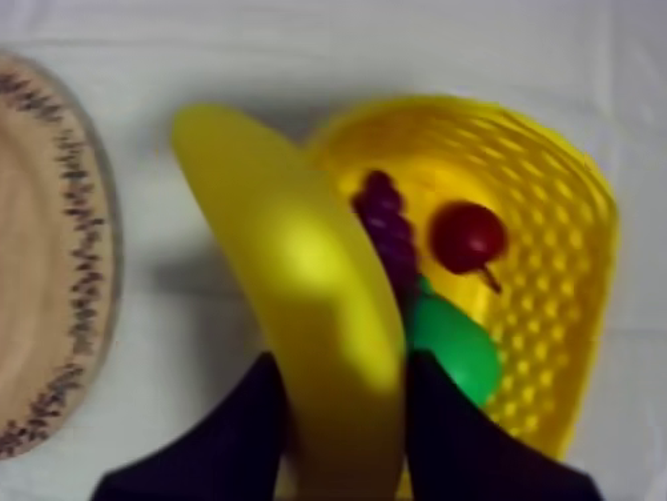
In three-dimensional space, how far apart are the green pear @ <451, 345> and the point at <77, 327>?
The distance from the green pear @ <451, 345> to the point at <77, 327> is 23.5 centimeters.

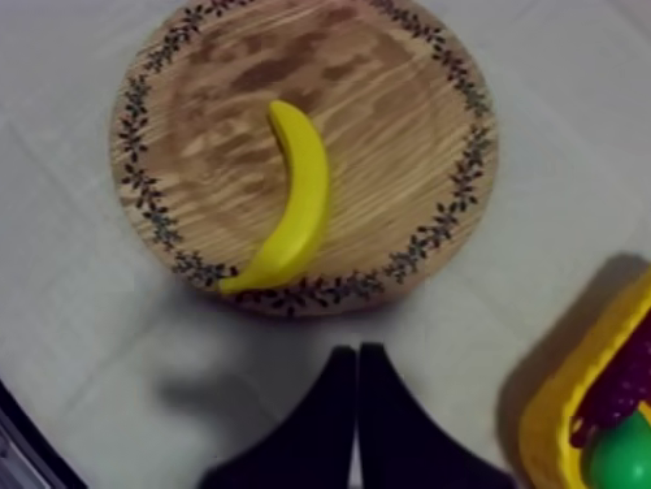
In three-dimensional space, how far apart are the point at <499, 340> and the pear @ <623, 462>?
The distance from the point at <499, 340> to the pear @ <623, 462> is 13.4 centimeters.

